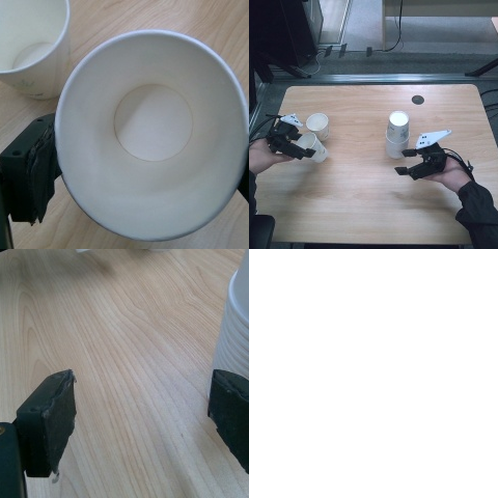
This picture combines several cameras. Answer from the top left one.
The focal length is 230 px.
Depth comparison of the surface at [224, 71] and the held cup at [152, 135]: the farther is the held cup at [152, 135].
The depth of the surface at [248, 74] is 0.22 m.
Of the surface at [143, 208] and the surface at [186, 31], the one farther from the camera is the surface at [186, 31].
